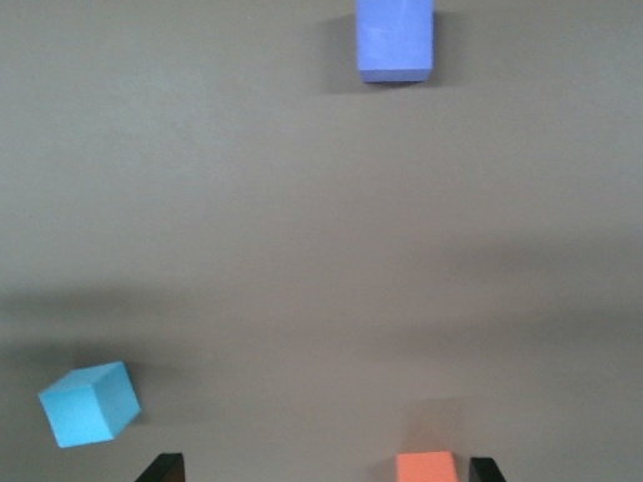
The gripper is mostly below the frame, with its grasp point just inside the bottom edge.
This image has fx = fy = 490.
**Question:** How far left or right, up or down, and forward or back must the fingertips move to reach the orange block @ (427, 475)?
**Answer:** right by 8.2 centimeters, down by 17.4 centimeters, forward by 32.6 centimeters

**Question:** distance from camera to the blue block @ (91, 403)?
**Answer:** roughly 47.7 centimeters

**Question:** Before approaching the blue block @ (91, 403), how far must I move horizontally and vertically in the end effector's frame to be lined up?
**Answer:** left by 25.6 centimeters, down by 8.9 centimeters

